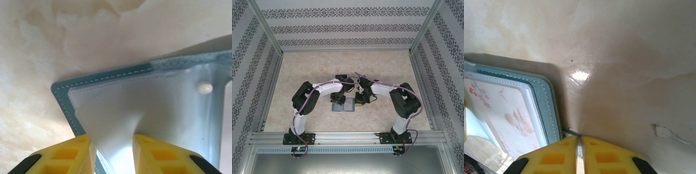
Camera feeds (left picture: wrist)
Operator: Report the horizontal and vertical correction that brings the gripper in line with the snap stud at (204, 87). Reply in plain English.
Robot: Shift 0.042 meters to the right and 0.043 meters up.
